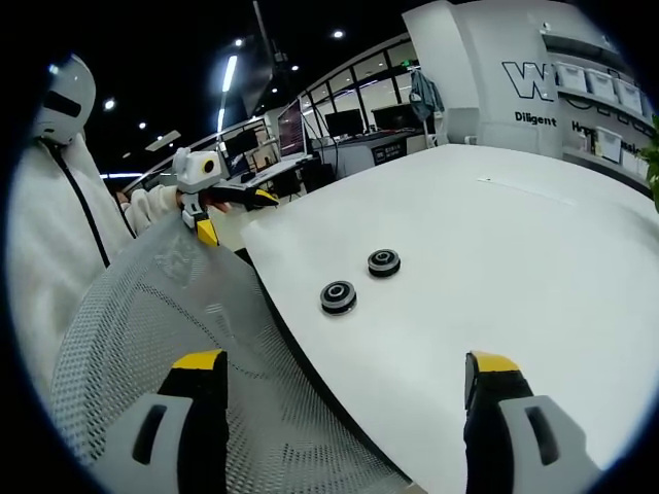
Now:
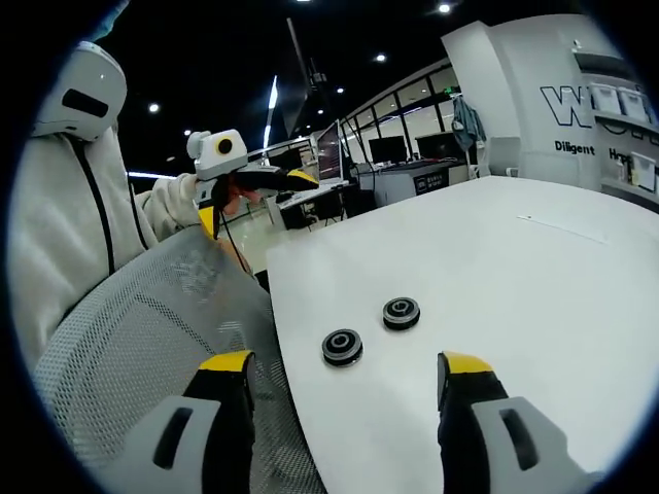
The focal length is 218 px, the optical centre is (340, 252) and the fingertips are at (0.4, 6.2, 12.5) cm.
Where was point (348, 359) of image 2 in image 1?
[344, 307]
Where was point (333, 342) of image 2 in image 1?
[329, 292]
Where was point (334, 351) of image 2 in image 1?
[331, 300]
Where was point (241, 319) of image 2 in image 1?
[225, 298]
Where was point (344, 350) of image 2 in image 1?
[340, 299]
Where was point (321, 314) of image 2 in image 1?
[309, 273]
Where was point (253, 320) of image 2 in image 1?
[240, 294]
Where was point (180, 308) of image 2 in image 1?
[173, 292]
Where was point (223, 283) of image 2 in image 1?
[208, 265]
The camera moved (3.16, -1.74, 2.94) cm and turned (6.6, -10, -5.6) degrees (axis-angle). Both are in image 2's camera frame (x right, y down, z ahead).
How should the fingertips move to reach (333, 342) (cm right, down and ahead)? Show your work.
Match in image 1: (329, 292)
Lens distortion: small
Corrected for the turn = (329, 292) rotated by (-6.6, 10, 5.6) degrees = (362, 320)
Shift in x = 362 - 333 = 29 px
Pixels from centre = 362 - 340 = 22 px
Depth = (focal length × move right - pixels from centre × move ahead) / shift = (218 × 3.16 - 22 × 2.94) / 29 = (688.88 - 64.68) / 29 = 624.2 / 29 = 21.5 cm
Right of the camera ≈ -0.7 cm
Down from the camera ≈ 9.4 cm
Offset = (right, down, depth) - fingertips = (-0.7, 9.4, 21.5) - (0.4, 6.2, 12.5) = (-1.1, 3.2, 9.0) cm
Would closing now pinch that exact spot? no
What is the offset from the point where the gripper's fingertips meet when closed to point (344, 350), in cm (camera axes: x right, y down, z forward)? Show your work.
Match in image 1: (340, 299)
Lens distortion: small
Corrected for the turn = (340, 299) rotated by (-6.6, 10, 5.6) degrees = (373, 329)
Shift in x = 373 - 344 = 29 px
Pixels from centre = 373 - 340 = 33 px
Depth = (focal length × move right - pixels from centre × move ahead) / shift = (218 × 3.16 - 33 × 2.94) / 29 = (688.88 - 97.02) / 29 = 591.86 / 29 = 20.4 cm
Right of the camera ≈ 0.4 cm
Down from the camera ≈ 9.8 cm
Offset = (right, down, depth) - fingertips = (0.4, 9.8, 20.4) - (0.4, 6.2, 12.5) = (0.0, 3.6, 7.9) cm
Would closing now pinch that exact spot? no
